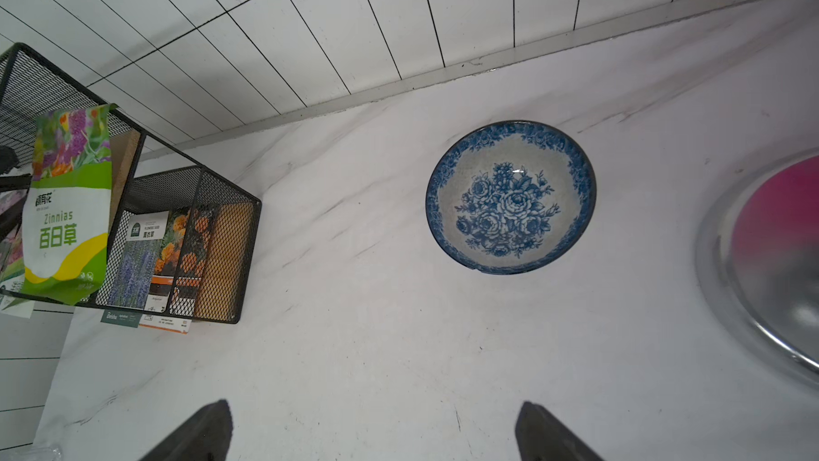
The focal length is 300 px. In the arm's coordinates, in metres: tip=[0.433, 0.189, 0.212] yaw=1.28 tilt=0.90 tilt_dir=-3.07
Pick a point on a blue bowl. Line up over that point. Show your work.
Blue bowl: pixel (509, 198)
Where the gripper would land: (470, 390)
Gap right in the image ≈ 0.053 m
Gap up in the image ≈ 0.151 m
Image right, in the arm's axes = (cos(yaw), sin(yaw)) = (cos(1.28), sin(1.28)) = (0.287, 0.958)
Image up, in the arm's axes = (-sin(yaw), cos(yaw)) = (-0.958, 0.287)
Move = gap right × image right + gap up × image up = 0.053 × (0.287, 0.958) + 0.151 × (-0.958, 0.287) = (-0.129, 0.094) m
Goal = tip + move = (0.433, 0.189) + (-0.129, 0.094) = (0.304, 0.283) m
Distance to move = √((-0.129)² + 0.094²) = 0.160 m
Lined up before the move (within 0.02 m)? 0.160 ≥ 0.02, so no
